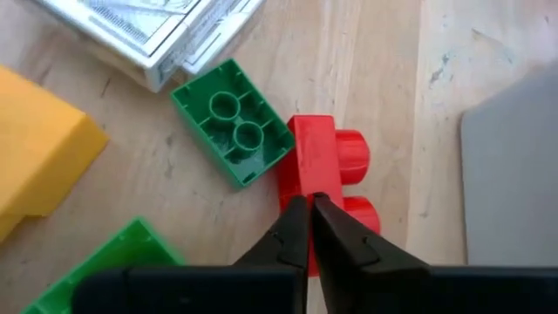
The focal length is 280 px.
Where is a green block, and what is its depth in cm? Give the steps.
Pixel: (231, 131)
Edge pixels: (198, 77), (269, 167)
Apparent span = sqrt((269 - 198)^2 + (167 - 77)^2) = 115 px
Real span ≈ 4.0 cm
Depth = focal length * real span / apparent span = 280 * 4.0 / 115 = 9.7 cm
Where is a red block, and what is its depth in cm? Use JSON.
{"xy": [336, 161], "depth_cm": 10.2}
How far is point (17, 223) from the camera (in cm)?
8.7
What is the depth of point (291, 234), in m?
0.07
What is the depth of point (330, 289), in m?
0.08
